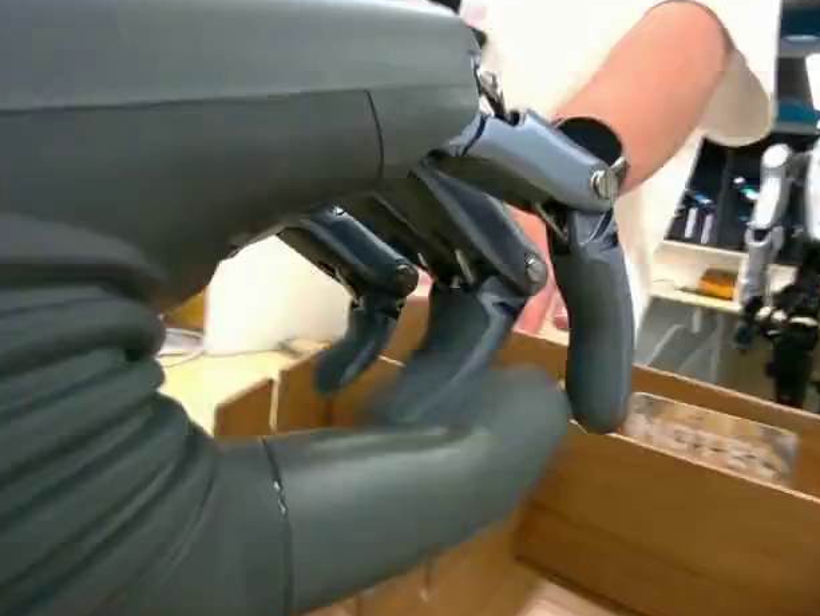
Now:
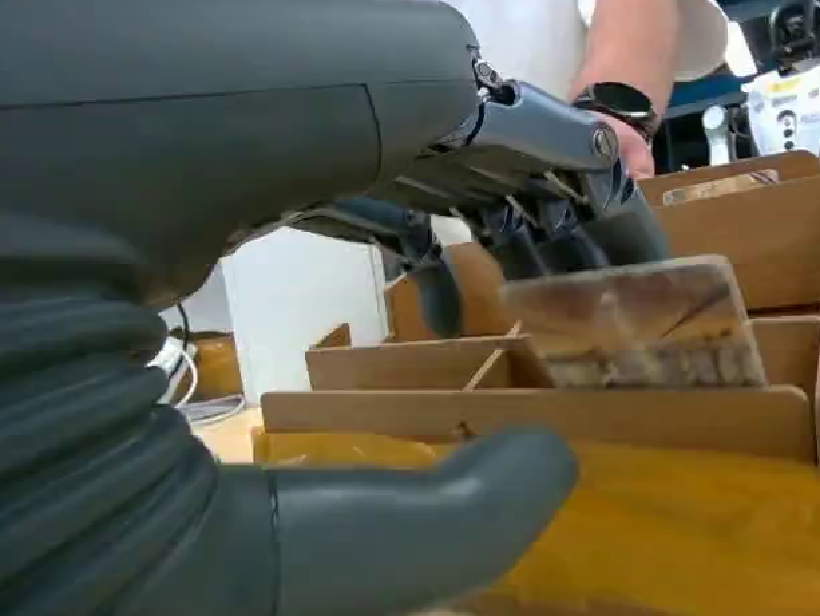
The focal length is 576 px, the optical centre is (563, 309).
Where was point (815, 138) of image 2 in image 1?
out of view
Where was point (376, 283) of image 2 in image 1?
hidden
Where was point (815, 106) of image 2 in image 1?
out of view
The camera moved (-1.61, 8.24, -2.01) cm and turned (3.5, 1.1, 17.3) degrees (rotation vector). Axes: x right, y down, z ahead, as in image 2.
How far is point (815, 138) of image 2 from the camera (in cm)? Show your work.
In image 1: out of view, so can't triangulate
Estimated depth ≈ 177.1 cm
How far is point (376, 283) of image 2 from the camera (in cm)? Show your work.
In image 1: hidden, so can't triangulate
Estimated depth ≈ 69.0 cm
